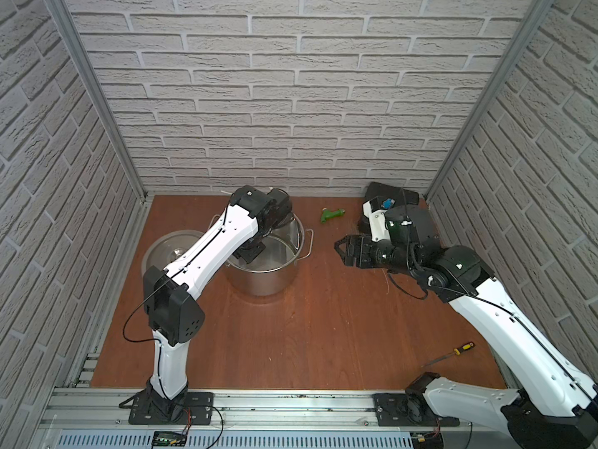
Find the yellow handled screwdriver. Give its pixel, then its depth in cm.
(456, 352), 84.5 cm
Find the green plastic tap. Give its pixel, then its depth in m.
(326, 214), 1.155 m
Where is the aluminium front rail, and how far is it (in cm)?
(251, 411), 76.6 cm
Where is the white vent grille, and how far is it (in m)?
(137, 441), 0.713 m
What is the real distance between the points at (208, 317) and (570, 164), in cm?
97.8
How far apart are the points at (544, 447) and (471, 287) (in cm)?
22.8
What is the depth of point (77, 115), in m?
0.857
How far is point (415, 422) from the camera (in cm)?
72.9
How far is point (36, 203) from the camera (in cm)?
70.2
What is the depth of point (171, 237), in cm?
108.4
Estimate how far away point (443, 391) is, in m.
0.610
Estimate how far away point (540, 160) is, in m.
0.756
